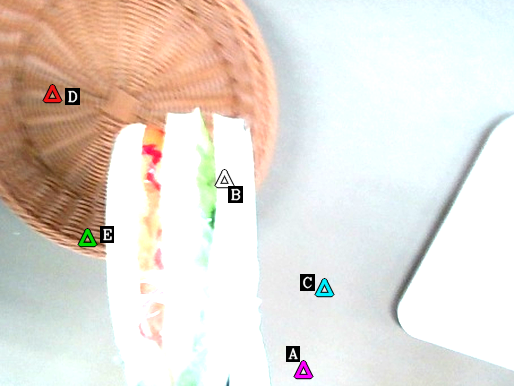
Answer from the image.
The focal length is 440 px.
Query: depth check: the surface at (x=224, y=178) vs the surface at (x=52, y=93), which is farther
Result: The surface at (x=52, y=93) sits farther back.
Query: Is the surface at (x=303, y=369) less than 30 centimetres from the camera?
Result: no
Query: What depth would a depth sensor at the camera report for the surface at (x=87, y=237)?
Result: I'd estimate 43.9 centimetres.
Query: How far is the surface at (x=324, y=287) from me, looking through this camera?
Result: The surface at (x=324, y=287) sits about 50.0 centimetres away.
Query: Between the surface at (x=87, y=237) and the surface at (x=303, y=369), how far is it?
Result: Somewhere around 30.5 centimetres.
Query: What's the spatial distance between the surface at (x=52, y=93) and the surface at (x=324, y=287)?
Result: Somewhere around 35.3 centimetres.
